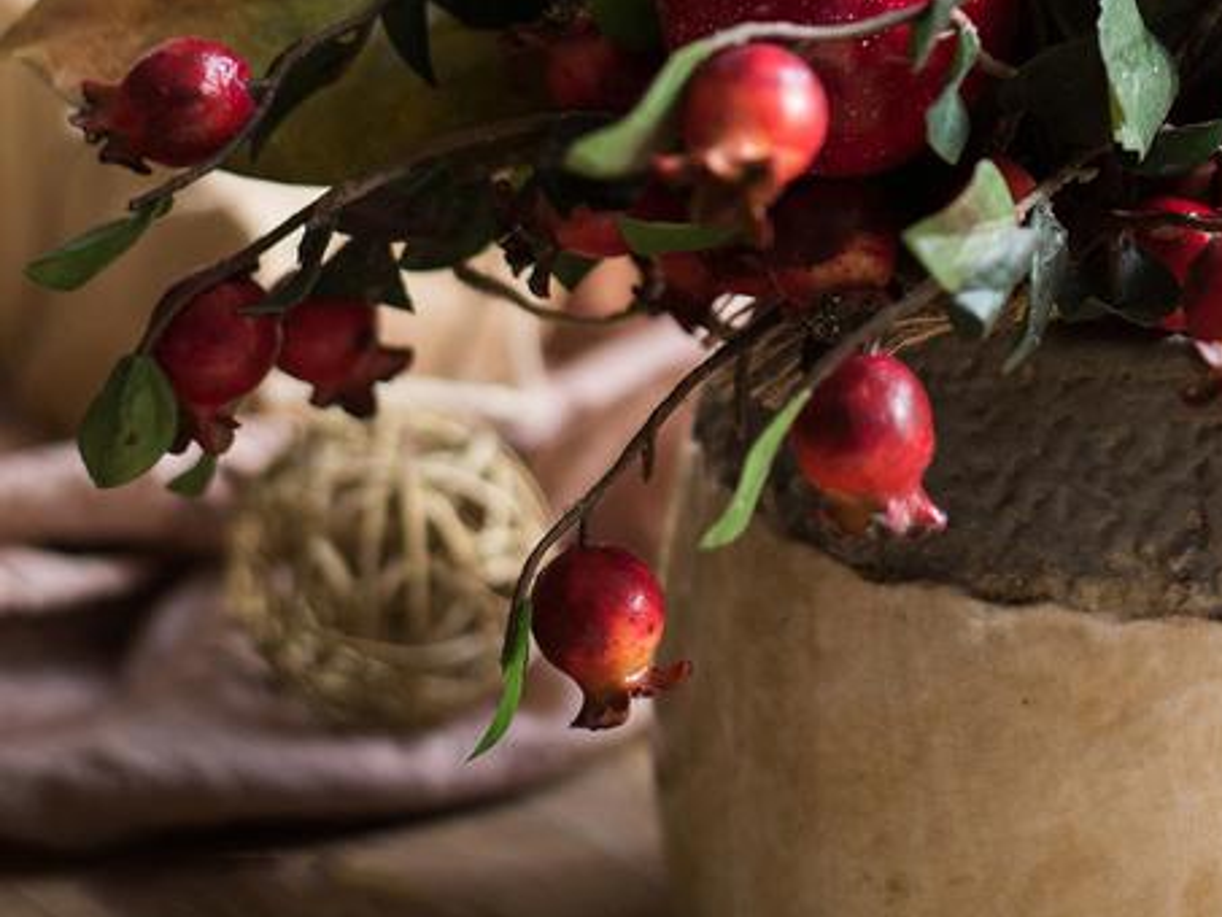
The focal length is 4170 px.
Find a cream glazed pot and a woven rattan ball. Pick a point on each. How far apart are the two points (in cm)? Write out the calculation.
Cream glazed pot: at (1177, 794), depth ~ 70.2 cm
Woven rattan ball: at (384, 565), depth ~ 90.4 cm
Gap in the image plane ~ 16.5 cm
Depth gap = 90.4 - 70.2 = 20.2 cm
Total distance = sqrt(gap in the image plane**2 + depth gap**2) = sqrt(16.5**2 + 20.2**2) = 26.1 cm
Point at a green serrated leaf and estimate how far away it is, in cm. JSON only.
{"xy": [1134, 66], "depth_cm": 63.7}
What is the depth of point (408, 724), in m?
0.909
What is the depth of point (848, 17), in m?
0.626
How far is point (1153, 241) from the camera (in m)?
0.664
